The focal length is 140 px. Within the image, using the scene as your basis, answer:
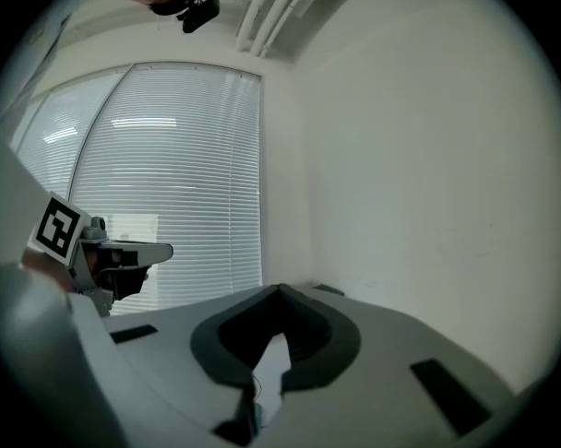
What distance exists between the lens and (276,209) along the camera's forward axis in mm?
716

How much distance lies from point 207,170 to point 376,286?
880 millimetres

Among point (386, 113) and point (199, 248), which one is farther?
point (199, 248)

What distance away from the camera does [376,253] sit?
0.44 meters

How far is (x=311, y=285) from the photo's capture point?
0.76 meters

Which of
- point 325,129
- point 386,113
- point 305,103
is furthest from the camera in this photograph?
point 305,103

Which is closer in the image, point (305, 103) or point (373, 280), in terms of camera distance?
point (373, 280)

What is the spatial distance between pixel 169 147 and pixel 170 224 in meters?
0.38

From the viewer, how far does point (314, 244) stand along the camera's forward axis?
74.3 centimetres

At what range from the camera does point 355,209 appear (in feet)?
1.69

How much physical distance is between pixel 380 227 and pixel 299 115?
88.2cm

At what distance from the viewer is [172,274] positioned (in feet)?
1.68

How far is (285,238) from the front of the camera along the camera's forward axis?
2.380ft

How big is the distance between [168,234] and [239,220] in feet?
1.10

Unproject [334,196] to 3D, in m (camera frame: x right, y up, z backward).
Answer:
(0.249, 0.125, -0.612)

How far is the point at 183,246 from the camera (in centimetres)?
54.5

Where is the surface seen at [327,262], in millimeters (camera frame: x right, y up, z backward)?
(230, -190, -660)

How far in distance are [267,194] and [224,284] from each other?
1.616 feet

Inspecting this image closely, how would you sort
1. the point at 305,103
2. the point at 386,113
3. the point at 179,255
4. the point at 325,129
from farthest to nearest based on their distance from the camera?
the point at 305,103, the point at 325,129, the point at 179,255, the point at 386,113

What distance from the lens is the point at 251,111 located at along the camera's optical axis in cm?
71.9

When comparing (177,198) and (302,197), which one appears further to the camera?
(302,197)

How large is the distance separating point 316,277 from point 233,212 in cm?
55.0

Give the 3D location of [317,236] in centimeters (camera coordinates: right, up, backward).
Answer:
(19.6, -6.6, -71.8)
